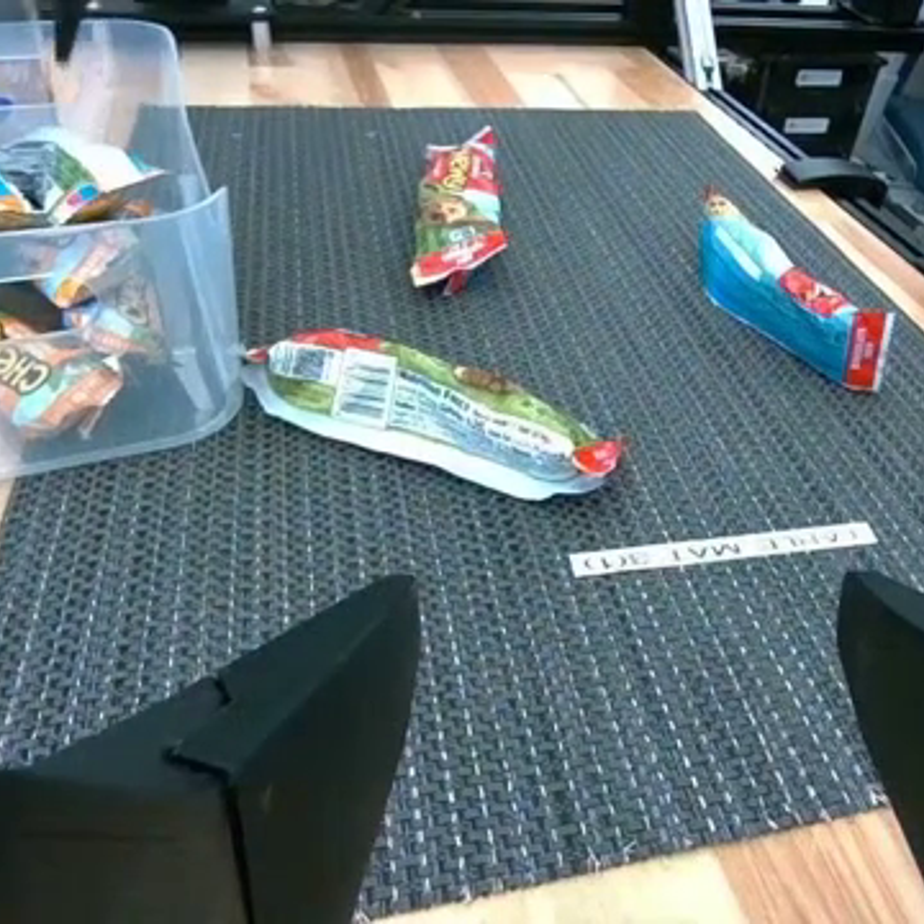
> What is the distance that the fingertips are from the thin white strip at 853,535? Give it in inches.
7.5
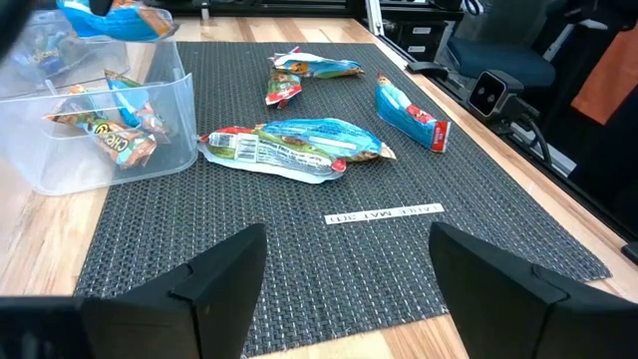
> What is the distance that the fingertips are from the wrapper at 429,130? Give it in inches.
10.0
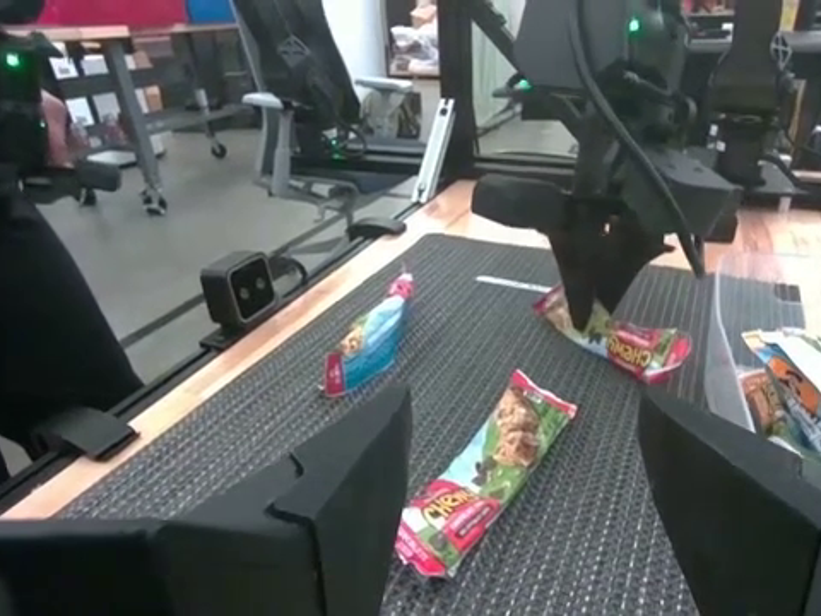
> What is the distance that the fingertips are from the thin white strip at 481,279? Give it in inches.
15.6
